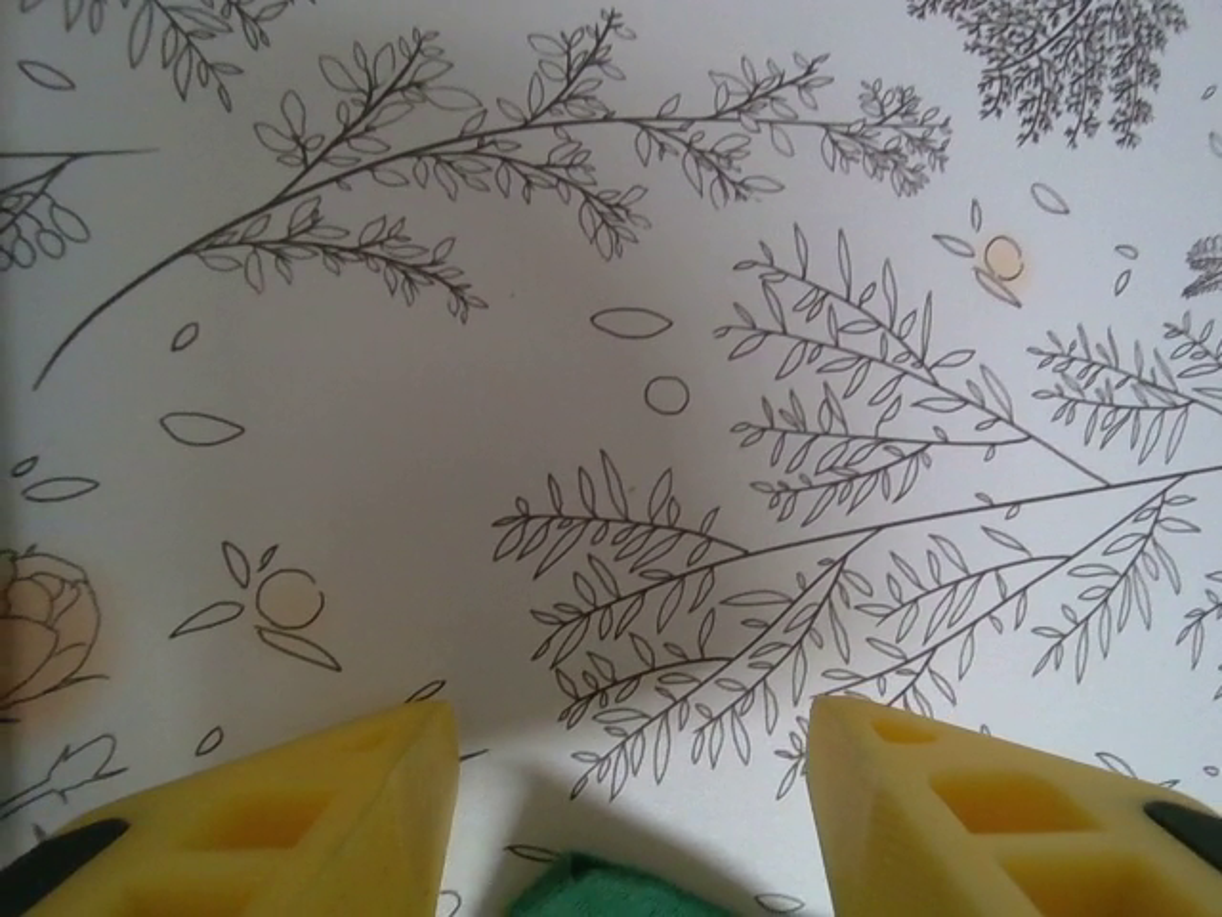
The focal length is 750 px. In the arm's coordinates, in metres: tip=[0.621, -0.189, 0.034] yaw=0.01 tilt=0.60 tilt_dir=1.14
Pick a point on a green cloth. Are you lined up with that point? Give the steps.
Green cloth: pixel (583, 887)
Spot straight below the gripper: (614, 715)
Offset right in the image ≈ -0.004 m
Offset up in the image ≈ -0.022 m
Image right, in the arm's axes = (cos(yaw), sin(yaw)) = (cos(0.01), sin(0.01)) = (1.000, 0.010)
Image up, in the arm's axes = (-sin(yaw), cos(yaw)) = (-0.010, 1.000)
Move = offset right · image right + offset up · image up = -0.004 · (1.000, 0.010) + (-0.022) · (-0.010, 1.000) = (-0.004, -0.022) m
New position = tip + move = (0.621, -0.189) + (-0.004, -0.022) = (0.617, -0.211) m
Distance to move = √((-0.004)² + (-0.022)²) = 0.022 m
Lined up (within 0.02 m)? 0.022 ≥ 0.02, so no
